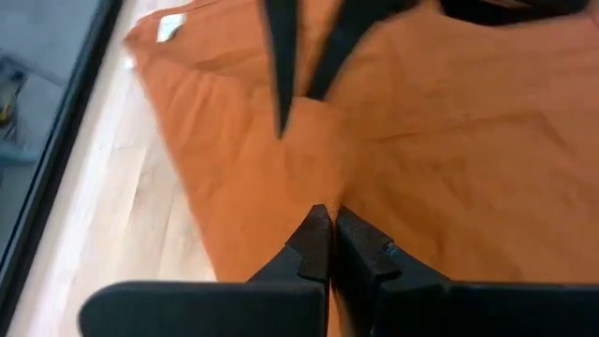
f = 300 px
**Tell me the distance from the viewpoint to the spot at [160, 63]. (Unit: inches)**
Estimated at 12.5 in.

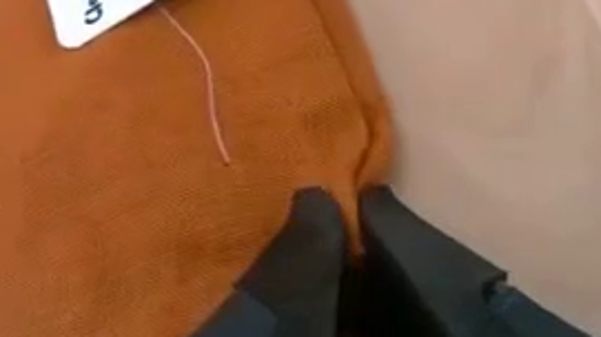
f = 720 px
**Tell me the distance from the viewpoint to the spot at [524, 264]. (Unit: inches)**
Estimated at 3.5 in.

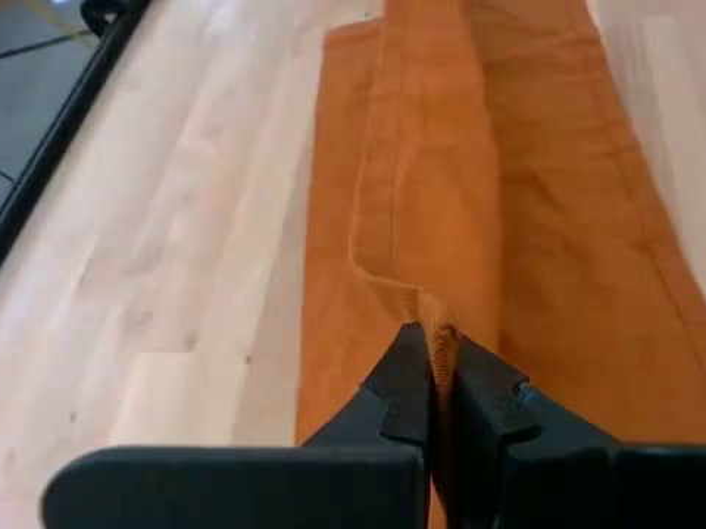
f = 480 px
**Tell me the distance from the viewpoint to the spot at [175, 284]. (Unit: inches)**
Estimated at 14.3 in.

